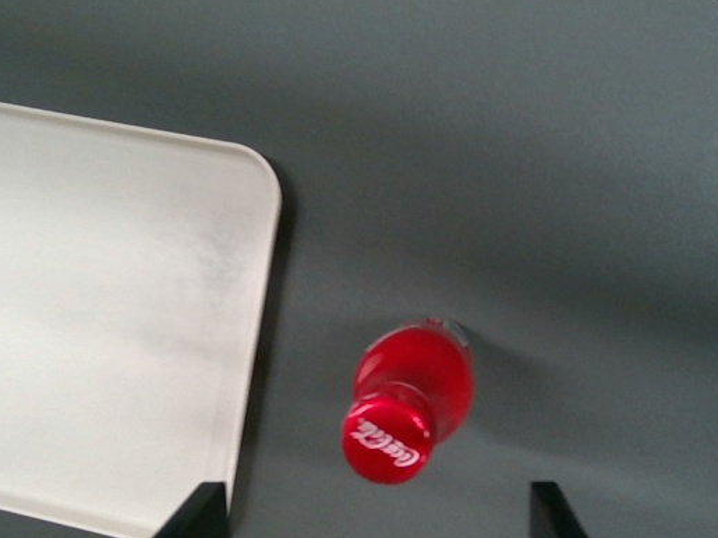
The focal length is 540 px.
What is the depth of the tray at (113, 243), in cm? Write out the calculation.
Physical size ≈ 27.2 cm
Edge pixels: (55, 521), (121, 125)
Size in the image = √((121 − 55)² + (521 − 125)²) = 401 px
Distance from the camera = focal length × physical size ÷ size in the image = 540 × 27.2 ÷ 401 = 36.6 cm
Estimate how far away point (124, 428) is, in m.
0.361
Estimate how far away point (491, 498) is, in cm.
34.2
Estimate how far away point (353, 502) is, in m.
0.351
